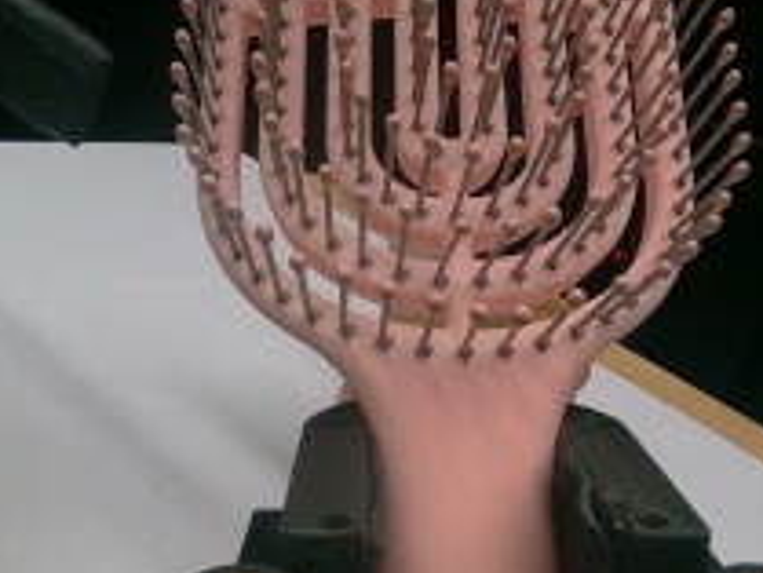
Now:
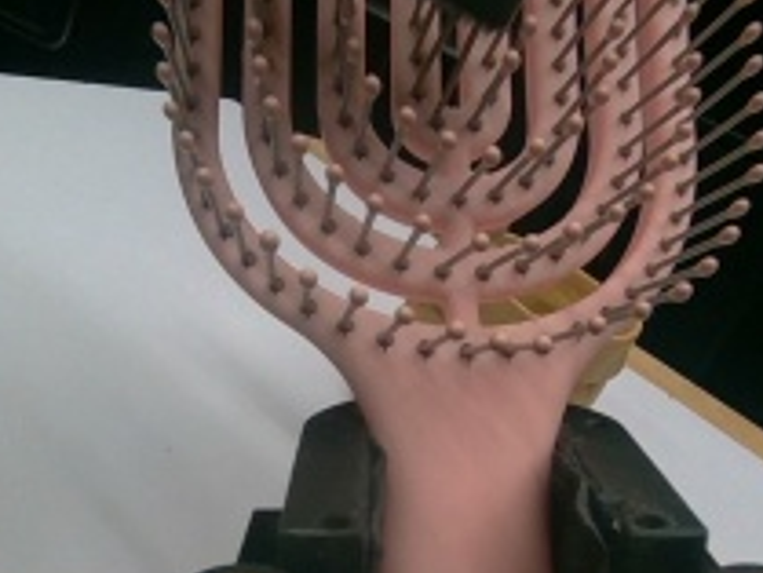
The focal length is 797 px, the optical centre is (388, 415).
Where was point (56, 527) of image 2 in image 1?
[39, 567]
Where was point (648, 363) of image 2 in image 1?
[648, 370]
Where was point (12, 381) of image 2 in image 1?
[2, 430]
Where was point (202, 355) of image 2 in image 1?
[188, 394]
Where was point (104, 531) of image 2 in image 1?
[85, 568]
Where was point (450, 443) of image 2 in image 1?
moved
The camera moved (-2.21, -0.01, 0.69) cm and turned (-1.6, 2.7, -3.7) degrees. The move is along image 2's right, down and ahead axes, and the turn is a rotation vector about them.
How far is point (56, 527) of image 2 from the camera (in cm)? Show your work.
Same point in image 1: (39, 567)
Lens distortion: small
Corrected for the turn = (39, 567) rotated by (1.6, -2.7, 3.7) degrees = (-14, 523)
Shift in x = -14 - 56 = -70 px
Pixels from centre = -14 - 388 = -402 px
Depth = (focal length * move right - pixels from centre * move ahead) / shift = (797 * (-2.21) - (-402) * 0.69) / (-70) = (-1761.37 - (-277.38)) / (-70) = -1483.99 / (-70) = 21.2 cm
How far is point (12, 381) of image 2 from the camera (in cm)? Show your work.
Same point in image 1: (2, 430)
Lens distortion: small
Corrected for the turn = (2, 430) rotated by (1.6, -2.7, 3.7) degrees = (-45, 381)
Shift in x = -45 - 12 = -57 px
Pixels from centre = -45 - 388 = -433 px
Depth = (focal length * move right - pixels from centre * move ahead) / shift = (797 * (-2.21) - (-433) * 0.69) / (-57) = (-1761.37 - (-298.77)) / (-57) = -1462.6 / (-57) = 25.7 cm
